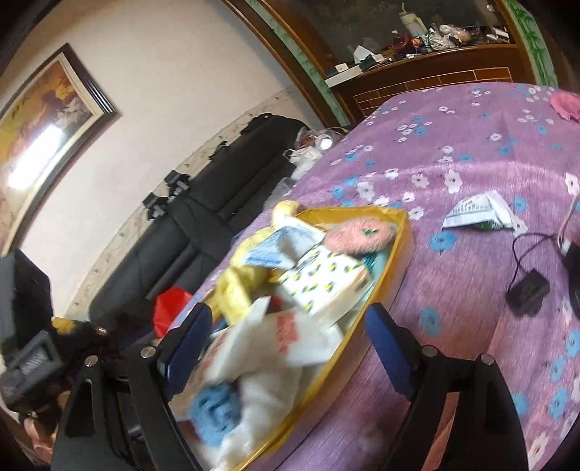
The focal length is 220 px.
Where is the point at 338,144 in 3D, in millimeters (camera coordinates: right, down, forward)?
(116, -232, 475)

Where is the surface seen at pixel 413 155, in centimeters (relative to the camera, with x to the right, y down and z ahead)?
(19.6, -13.9, 29.1)

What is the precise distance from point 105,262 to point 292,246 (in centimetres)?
137.4

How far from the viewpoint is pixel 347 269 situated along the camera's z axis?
161 millimetres

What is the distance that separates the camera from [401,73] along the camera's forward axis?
0.780 meters

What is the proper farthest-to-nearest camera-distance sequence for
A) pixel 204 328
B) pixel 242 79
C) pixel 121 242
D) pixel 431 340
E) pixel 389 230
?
pixel 242 79 → pixel 121 242 → pixel 389 230 → pixel 431 340 → pixel 204 328

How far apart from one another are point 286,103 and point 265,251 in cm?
175.4

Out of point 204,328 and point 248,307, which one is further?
point 248,307

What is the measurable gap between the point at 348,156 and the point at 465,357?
38.4 cm

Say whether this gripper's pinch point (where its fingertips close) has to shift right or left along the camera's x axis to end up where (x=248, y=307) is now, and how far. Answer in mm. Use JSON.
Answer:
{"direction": "left", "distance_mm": 35}

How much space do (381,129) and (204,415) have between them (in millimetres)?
545

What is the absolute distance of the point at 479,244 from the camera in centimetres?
14.3

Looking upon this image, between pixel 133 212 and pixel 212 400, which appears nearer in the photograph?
pixel 212 400

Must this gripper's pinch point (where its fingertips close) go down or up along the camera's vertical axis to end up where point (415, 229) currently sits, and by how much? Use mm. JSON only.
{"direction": "up", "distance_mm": 51}

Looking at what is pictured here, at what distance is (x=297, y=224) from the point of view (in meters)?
0.242

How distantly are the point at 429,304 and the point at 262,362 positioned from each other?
0.129 meters

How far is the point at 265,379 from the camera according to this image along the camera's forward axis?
0.431 feet

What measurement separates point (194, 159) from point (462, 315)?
58.06 inches

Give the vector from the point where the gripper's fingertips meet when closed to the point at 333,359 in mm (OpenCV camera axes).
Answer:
(24, 29, -18)

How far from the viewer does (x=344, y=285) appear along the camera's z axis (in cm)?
15.1

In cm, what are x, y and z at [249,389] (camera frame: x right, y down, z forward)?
(-2.7, 10.0, 12.7)

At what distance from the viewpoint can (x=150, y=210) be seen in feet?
3.485

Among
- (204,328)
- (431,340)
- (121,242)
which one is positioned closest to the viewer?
(204,328)

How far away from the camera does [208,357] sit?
0.462 feet

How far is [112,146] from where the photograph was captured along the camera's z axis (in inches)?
36.97

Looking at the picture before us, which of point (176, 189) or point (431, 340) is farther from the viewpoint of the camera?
point (176, 189)

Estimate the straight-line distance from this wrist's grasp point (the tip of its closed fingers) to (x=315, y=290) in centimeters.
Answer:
4.0
